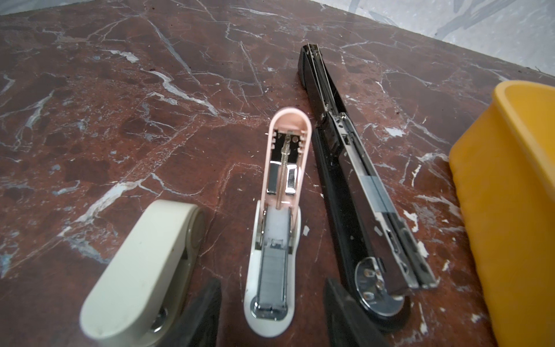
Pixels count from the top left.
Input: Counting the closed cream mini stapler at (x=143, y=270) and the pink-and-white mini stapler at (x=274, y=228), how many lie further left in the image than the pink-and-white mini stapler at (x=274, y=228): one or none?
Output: one
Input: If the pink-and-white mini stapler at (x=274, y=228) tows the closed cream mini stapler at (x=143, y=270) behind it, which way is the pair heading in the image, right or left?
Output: right
